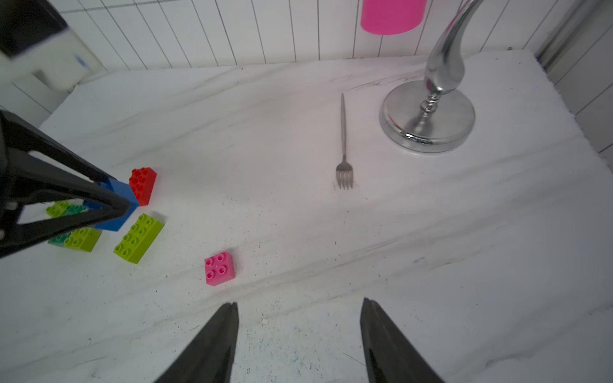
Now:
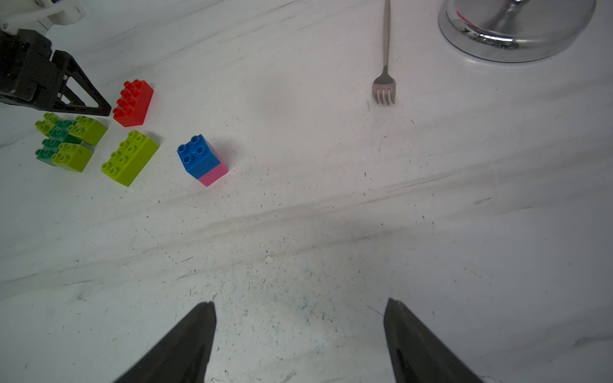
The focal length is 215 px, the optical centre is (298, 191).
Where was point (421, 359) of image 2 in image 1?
on the gripper
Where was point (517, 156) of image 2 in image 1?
[439, 224]
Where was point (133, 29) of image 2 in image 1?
[135, 117]
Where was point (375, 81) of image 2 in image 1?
[338, 168]
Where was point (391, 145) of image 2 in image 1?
[353, 218]
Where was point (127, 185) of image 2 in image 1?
[136, 262]
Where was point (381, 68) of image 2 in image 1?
[341, 156]
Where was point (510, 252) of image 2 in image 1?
[440, 299]
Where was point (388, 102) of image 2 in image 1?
[348, 184]
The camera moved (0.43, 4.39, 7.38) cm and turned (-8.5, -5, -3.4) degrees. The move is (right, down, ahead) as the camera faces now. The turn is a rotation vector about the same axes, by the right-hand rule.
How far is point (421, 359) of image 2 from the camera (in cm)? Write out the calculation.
Same point in image 1: it moves with the camera, so can't triangulate
Estimated depth ~ 7.0 cm
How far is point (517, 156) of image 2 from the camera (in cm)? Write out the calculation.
Same point in image 1: (439, 224)
Lens distortion: small
With the camera's turn undone = (439, 224) rotated by (8.5, 5, 3.4) degrees = (464, 202)
Shift in x = 464 - 517 = -53 px
Pixels from centre = 464 - 298 = 166 px
Depth = (focal length * move right - pixels from centre * move ahead) / shift = (215 * 0.43 - 166 * 7.38) / (-53) = (92.45 - 1225.08) / (-53) = -1132.63 / (-53) = 21.4 cm
